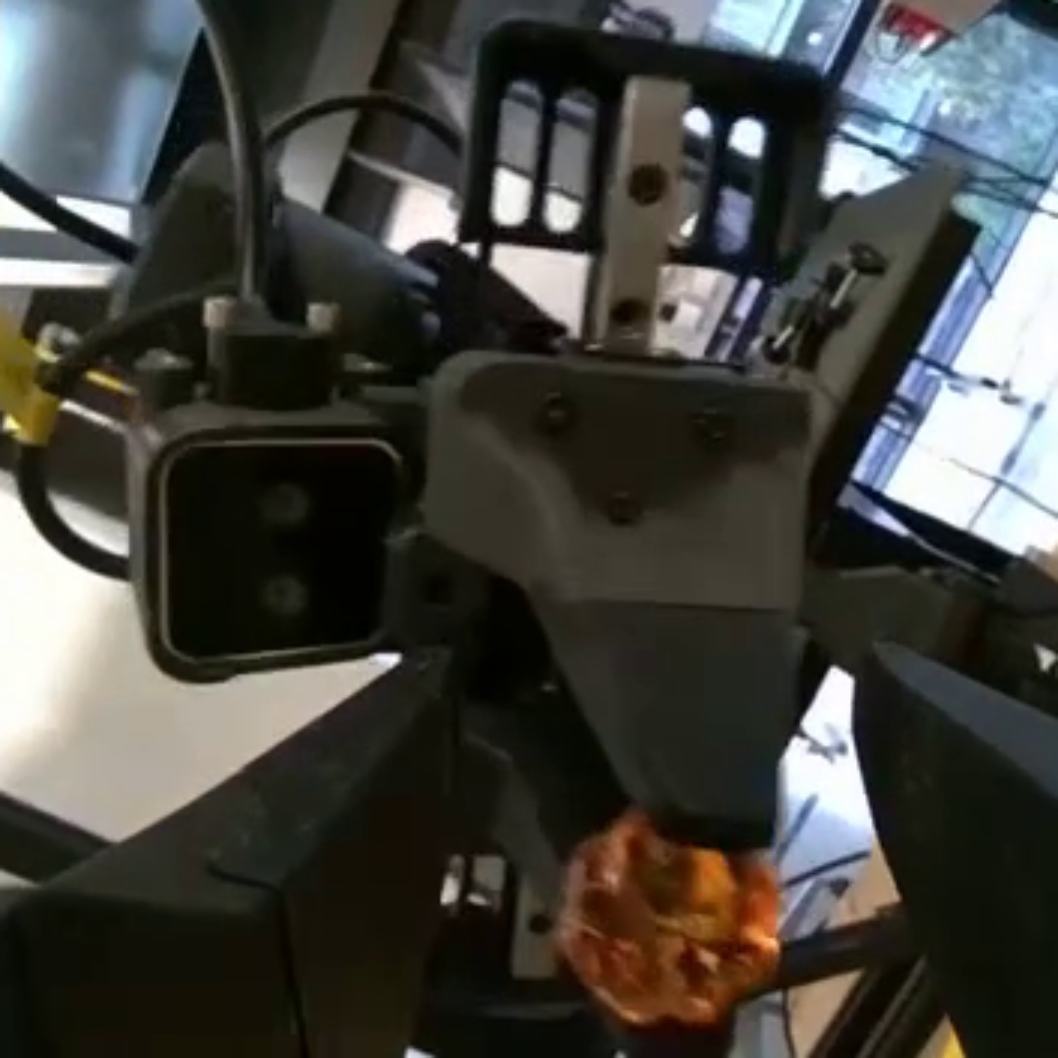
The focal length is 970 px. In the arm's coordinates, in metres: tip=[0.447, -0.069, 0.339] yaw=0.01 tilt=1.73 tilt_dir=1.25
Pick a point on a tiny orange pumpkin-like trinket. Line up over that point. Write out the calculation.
Tiny orange pumpkin-like trinket: at (669, 918)
Where the gripper would land: (672, 681)
Error right in the image ≈ -0.022 m
Error up in the image ≈ -0.007 m
Image right, in the arm's axes = (cos(yaw), sin(yaw)) = (cos(0.01), sin(0.01)) = (1.000, 0.010)
Image up, in the arm's axes = (-sin(yaw), cos(yaw)) = (-0.010, 1.000)
Move = error right × image right + error up × image up = -0.022 × (1.000, 0.010) + (-0.007) × (-0.010, 1.000) = (-0.022, -0.007) m
New position = tip + move = (0.447, -0.069) + (-0.022, -0.007) = (0.425, -0.076) m
Distance to move = √((-0.022)² + (-0.007)²) = 0.023 m
Lined up before the move (within 0.02 m)? 0.023 ≥ 0.02, so no
